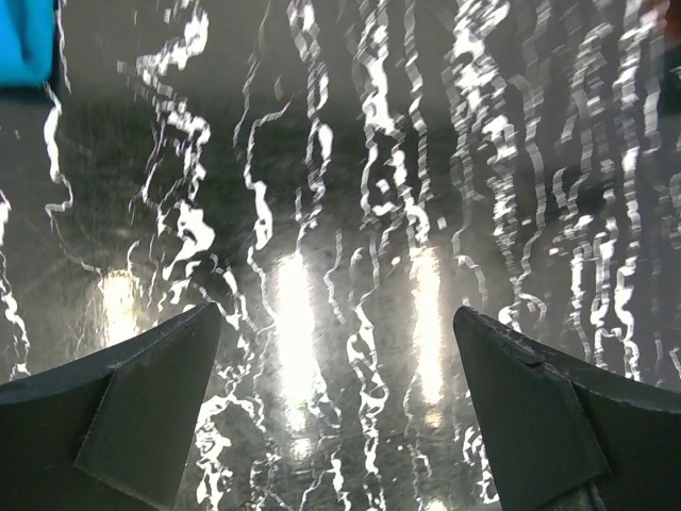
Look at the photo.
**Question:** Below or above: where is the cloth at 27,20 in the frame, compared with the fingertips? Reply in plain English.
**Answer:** The cloth at 27,20 appears above the fingertips in the frame.

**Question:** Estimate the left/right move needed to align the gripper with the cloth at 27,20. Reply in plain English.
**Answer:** The off-center distance of the cloth at 27,20 from the gripper centerline is 7.9 inches to the left.

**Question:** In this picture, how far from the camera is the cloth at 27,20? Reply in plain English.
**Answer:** In camera coordinates, the cloth at 27,20 has a depth of 10.3 inches.

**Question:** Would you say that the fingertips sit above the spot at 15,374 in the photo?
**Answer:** Yes.

